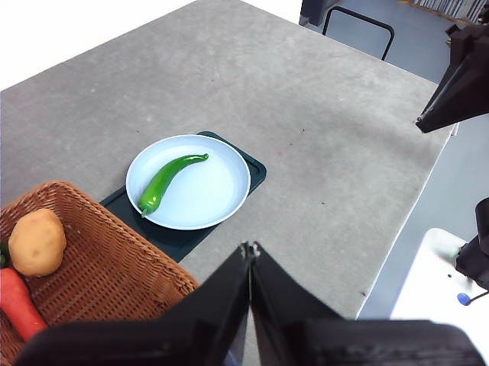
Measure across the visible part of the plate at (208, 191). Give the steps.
Physical span ≈ 20.6 cm
Edges: (126, 182), (250, 182)
Span in pixels = 250 - 126 = 124 px
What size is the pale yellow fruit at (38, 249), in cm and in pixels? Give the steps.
Physical span ≈ 8.5 cm
Edges: (30, 212), (44, 275)
Span in pixels = √((44 - 30)² + (275 - 212)²) = 65 px
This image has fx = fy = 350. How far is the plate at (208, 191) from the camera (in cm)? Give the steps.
Depth = focal length × physical span / span in pixels = 350 × 20.6 / 124 = 58.1 cm
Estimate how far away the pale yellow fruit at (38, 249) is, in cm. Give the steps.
Depth = focal length × physical span / span in pixels = 350 × 8.5 / 65 = 45.8 cm
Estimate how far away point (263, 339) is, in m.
0.098
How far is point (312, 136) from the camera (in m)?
0.719
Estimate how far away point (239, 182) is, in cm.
61.4
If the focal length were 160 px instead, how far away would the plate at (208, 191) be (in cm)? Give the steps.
Depth = focal length × physical span / span in pixels = 160 × 20.6 / 124 = 26.6 cm
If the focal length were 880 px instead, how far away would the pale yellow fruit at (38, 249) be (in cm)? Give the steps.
Depth = focal length × physical span / span in pixels = 880 × 8.5 / 65 = 115.1 cm
